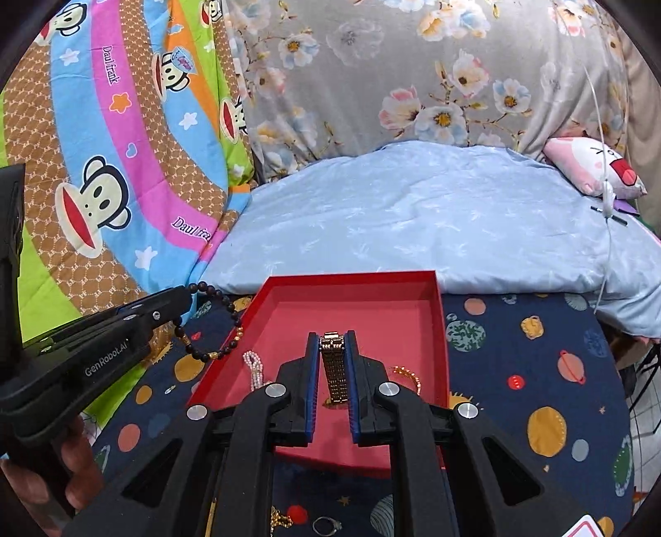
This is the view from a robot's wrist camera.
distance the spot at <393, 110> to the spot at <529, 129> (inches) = 23
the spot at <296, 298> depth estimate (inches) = 15
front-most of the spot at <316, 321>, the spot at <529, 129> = spot at <316, 321>
